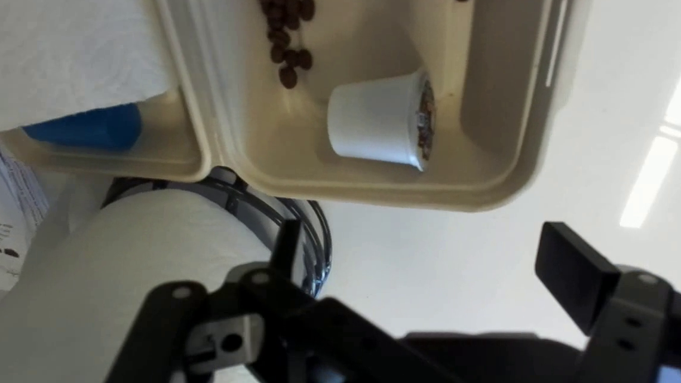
- Tell me the distance from the viewpoint to the spot at pixel (255, 18).
[1] 0.14 meters
[2] 0.22 meters
[3] 0.09 meters
- 2
- Now determine: the paper near (58, 39) or the box near (368, 190), which is farther from the camera?
[1] the box
[2] the paper
- 1
- How far off is the spot at pixel (618, 119) from whoever took this picture?
[1] 0.11 meters
[2] 0.05 meters
[3] 0.23 meters
[4] 0.48 meters
- 3
- How far back from the lens is the spot at pixel (678, 24)?
[1] 0.03 meters
[2] 0.05 meters
[3] 0.10 meters
[4] 0.20 meters
- 4
- If I drew a straight line from the paper near (58, 39) to the box near (368, 190), how long would it be?
[1] 0.22 meters
[2] 0.15 meters
[3] 0.11 meters
[4] 0.08 meters
- 2
- Estimate the camera's range to the spot at pixel (422, 31).
[1] 0.22 meters
[2] 0.44 meters
[3] 0.11 meters
- 1
- Nearer to camera: the spot at pixel (335, 239), or the spot at pixel (404, 79)?
[1] the spot at pixel (335, 239)
[2] the spot at pixel (404, 79)
- 2
- What's the spatial distance between the spot at pixel (335, 239) and the spot at pixel (404, 79)?
[1] 0.14 meters
[2] 0.23 meters
[3] 0.08 meters
[4] 0.05 meters
- 1
